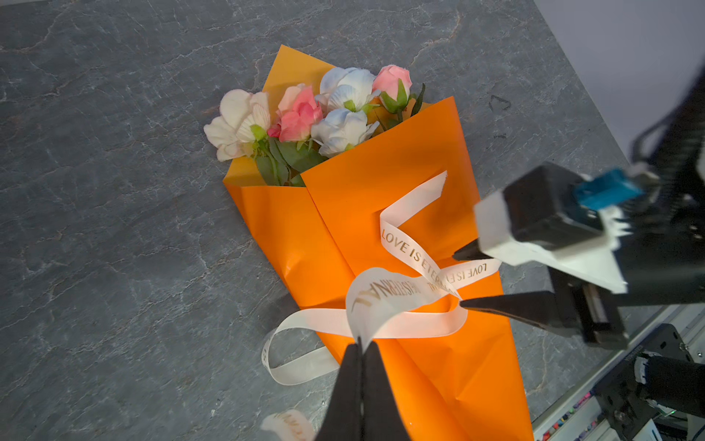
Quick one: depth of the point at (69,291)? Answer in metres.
Roughly 0.25m.
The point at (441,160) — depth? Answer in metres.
Roughly 0.32m.
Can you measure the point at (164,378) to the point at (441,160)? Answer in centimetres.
Roughly 38cm.
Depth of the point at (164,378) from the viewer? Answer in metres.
Roughly 0.25m.
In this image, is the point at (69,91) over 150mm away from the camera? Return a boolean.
True
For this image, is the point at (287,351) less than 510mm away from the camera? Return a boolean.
True
